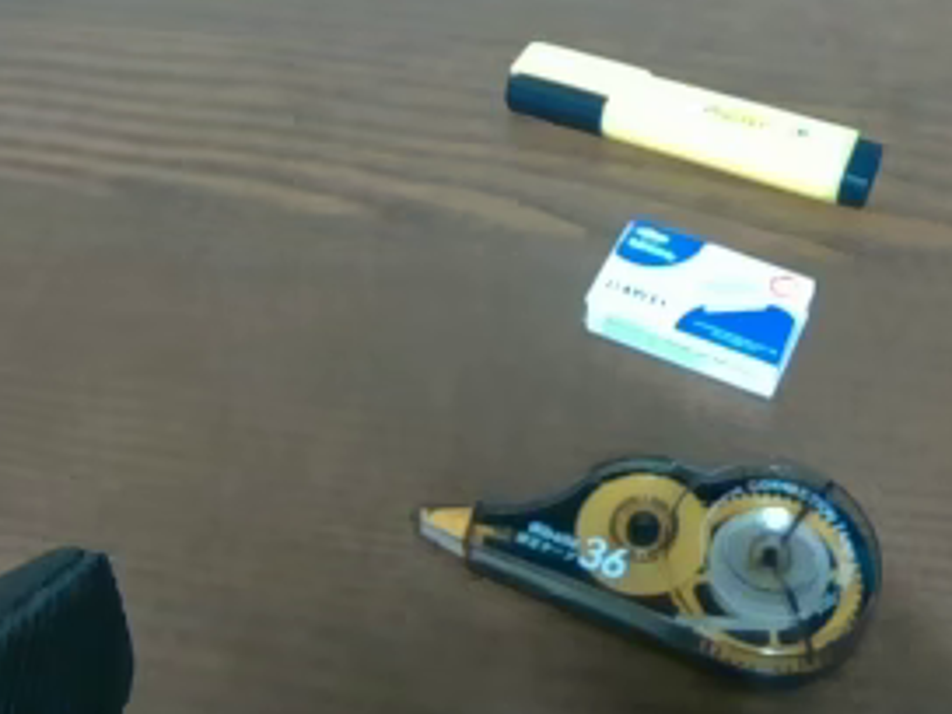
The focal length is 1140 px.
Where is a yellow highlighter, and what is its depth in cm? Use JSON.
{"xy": [603, 96], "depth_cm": 34.8}
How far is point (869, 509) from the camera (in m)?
0.265
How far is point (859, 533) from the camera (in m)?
0.248
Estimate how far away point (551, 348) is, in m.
0.295
